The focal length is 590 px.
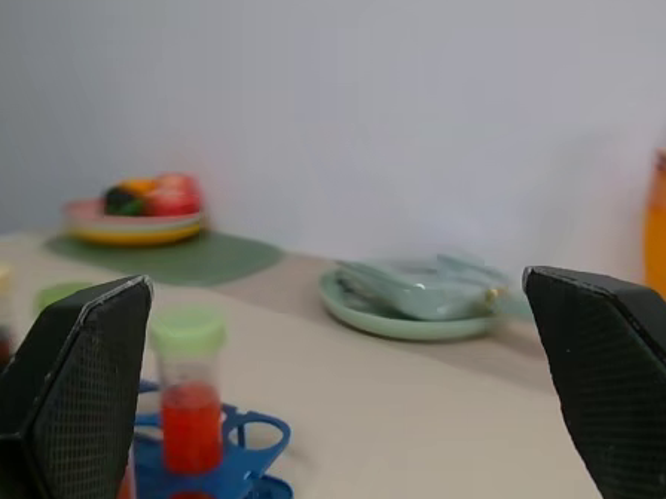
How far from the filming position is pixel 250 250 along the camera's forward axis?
0.823m

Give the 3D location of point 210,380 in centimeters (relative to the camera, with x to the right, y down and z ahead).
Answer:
(-5.8, 6.2, 26.8)

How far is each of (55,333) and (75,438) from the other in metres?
0.013

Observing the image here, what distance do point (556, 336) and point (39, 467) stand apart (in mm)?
77

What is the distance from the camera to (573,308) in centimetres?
9.0

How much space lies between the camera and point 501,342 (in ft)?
1.811

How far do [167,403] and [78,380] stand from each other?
210mm

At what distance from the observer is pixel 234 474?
27.5 cm

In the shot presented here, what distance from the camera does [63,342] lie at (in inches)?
2.70

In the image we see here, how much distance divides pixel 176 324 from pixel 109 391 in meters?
0.196

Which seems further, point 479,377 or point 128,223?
point 128,223

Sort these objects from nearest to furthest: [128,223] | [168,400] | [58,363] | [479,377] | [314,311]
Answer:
1. [58,363]
2. [168,400]
3. [479,377]
4. [314,311]
5. [128,223]

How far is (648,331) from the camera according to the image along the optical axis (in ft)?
0.243

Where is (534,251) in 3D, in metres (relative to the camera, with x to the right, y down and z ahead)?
(0.224, 0.004, 0.673)

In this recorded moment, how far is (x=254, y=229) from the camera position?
2.806 feet

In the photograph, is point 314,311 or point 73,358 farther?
point 314,311

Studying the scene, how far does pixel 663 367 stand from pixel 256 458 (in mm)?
250

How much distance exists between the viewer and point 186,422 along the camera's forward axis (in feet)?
0.875

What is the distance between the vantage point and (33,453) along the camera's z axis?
58 mm

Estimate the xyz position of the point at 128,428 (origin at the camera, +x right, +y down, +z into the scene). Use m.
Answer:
(-0.031, 0.028, 0.086)

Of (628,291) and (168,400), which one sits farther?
(168,400)

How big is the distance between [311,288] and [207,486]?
421 millimetres

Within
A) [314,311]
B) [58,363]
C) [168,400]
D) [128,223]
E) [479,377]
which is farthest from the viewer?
[128,223]
